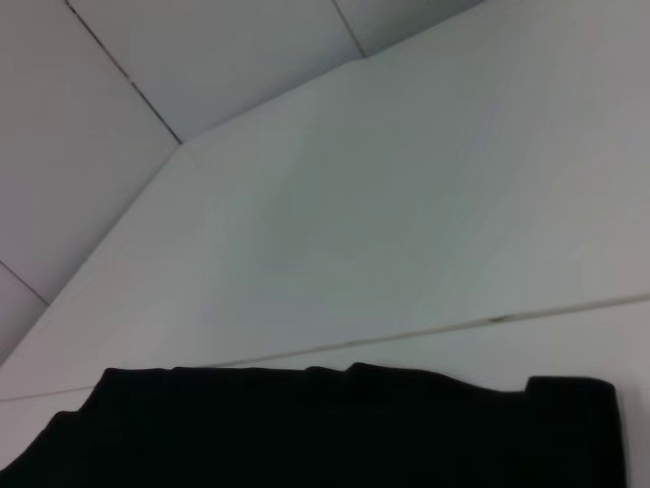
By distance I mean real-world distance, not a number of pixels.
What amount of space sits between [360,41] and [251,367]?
23.91 inches

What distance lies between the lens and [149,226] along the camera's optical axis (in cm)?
91.2

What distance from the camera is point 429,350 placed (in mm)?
404

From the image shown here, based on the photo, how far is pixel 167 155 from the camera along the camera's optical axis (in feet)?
3.681

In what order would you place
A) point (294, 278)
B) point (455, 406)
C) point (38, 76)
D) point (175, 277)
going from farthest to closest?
point (38, 76) → point (175, 277) → point (294, 278) → point (455, 406)

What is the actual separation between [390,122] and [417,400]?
0.414m

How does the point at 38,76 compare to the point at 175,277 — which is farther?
the point at 38,76

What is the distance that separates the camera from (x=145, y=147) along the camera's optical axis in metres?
1.088

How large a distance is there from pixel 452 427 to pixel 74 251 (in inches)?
31.18

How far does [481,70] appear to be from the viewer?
679 millimetres

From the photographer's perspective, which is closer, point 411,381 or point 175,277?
point 411,381

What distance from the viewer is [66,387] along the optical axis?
2.184 ft

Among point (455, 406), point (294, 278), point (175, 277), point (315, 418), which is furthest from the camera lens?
point (175, 277)

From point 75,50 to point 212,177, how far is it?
328 millimetres

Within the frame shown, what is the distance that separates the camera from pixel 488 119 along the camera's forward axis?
0.589 meters

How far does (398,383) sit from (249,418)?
0.121m

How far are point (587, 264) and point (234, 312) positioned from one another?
32.5 cm

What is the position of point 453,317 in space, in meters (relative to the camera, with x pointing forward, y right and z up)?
(0.414, 0.082, -0.048)

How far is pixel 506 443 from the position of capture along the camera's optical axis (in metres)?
0.315

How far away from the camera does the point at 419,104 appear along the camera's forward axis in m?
0.703

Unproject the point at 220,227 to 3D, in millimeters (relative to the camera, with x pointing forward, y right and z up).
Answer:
(759, -136, 24)

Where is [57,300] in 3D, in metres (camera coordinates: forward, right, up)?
(0.896, -0.395, -0.078)
